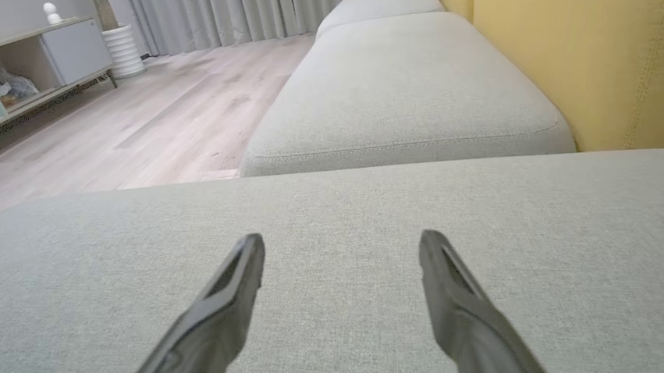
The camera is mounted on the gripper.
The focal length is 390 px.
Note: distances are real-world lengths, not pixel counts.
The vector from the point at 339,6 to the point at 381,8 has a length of 43.6 centimetres.
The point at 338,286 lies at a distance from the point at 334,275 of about 1.2 centimetres.
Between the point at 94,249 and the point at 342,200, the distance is 26.7 centimetres.
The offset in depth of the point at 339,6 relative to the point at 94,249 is 173.1 centimetres.
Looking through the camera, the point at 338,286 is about 29.6 centimetres away.
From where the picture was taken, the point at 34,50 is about 236.6 centimetres away.
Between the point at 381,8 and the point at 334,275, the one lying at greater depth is the point at 381,8.
